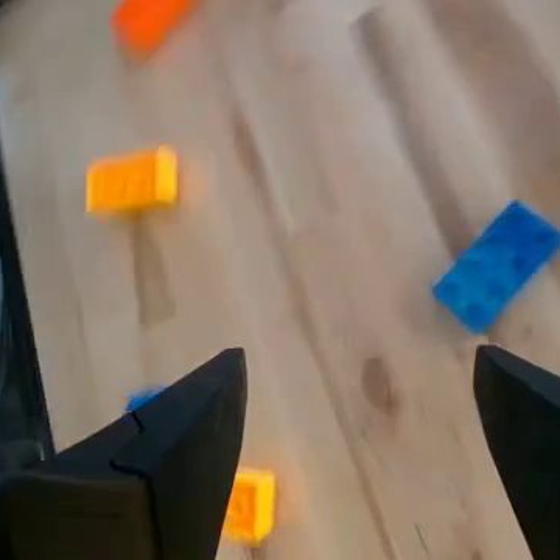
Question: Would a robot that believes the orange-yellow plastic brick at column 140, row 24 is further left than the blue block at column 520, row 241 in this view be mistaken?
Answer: no

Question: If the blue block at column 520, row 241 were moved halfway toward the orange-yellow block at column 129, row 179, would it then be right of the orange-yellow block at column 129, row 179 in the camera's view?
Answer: yes

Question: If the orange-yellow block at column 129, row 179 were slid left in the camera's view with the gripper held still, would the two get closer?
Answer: no

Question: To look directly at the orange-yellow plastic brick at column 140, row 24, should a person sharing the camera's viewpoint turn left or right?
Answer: left

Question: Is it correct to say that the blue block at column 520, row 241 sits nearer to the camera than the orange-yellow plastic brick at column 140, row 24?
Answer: yes

